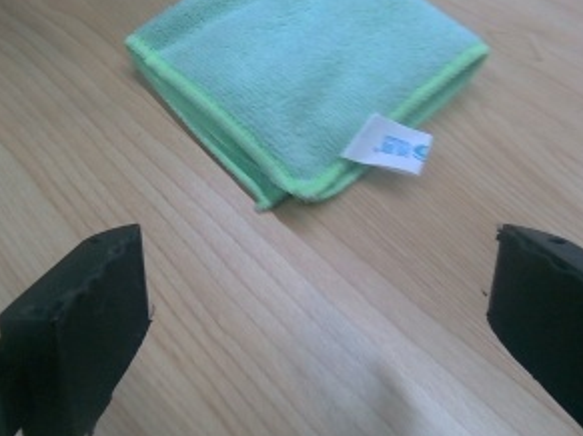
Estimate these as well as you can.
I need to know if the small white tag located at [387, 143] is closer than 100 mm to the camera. no
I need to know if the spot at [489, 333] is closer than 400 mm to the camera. yes
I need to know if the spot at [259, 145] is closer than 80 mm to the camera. no
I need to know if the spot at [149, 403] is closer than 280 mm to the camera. yes
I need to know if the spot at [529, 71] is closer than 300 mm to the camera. yes
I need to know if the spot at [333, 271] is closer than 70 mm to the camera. no
